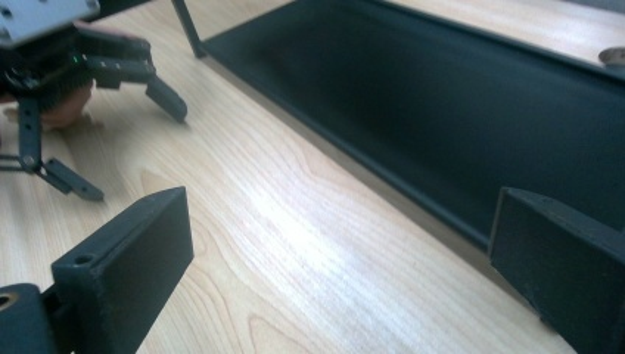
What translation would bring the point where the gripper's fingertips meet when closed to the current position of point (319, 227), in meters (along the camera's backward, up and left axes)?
(-0.068, -0.022, 0.005)

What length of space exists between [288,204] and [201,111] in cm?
12.4

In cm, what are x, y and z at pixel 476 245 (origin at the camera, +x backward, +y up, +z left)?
(-16.2, -3.5, -8.4)

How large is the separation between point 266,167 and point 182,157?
0.209 feet

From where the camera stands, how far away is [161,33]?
0.37 meters

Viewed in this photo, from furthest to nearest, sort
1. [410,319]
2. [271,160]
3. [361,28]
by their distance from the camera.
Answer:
[361,28]
[271,160]
[410,319]

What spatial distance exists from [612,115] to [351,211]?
18.0 centimetres

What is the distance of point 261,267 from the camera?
0.17 m

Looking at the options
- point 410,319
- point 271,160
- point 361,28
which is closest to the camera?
point 410,319

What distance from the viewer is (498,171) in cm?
18.8

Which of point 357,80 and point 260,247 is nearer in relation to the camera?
point 260,247

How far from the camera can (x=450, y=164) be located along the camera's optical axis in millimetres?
194

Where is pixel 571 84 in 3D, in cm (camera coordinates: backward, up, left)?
(-22.7, 6.6, -18.5)

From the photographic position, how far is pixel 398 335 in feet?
0.46

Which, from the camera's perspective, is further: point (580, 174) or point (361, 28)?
point (361, 28)

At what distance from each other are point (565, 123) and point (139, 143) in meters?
0.30

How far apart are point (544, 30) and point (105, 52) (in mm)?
362

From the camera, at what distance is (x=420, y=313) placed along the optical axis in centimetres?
14.6

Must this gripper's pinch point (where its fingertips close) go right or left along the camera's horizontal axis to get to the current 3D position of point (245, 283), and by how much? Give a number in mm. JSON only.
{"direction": "left", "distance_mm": 43}

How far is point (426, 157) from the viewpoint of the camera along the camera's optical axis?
7.86 inches

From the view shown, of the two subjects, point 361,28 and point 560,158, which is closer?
point 560,158

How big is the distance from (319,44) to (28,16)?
20.9 centimetres

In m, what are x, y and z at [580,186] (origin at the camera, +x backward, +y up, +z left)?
(-0.176, -0.005, -0.148)

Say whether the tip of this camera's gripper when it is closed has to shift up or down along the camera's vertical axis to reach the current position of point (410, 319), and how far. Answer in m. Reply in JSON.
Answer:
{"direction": "down", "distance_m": 0.058}

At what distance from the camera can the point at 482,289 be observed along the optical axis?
15.0 centimetres

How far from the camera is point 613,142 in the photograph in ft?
0.63

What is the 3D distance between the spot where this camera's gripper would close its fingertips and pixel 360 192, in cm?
8.4
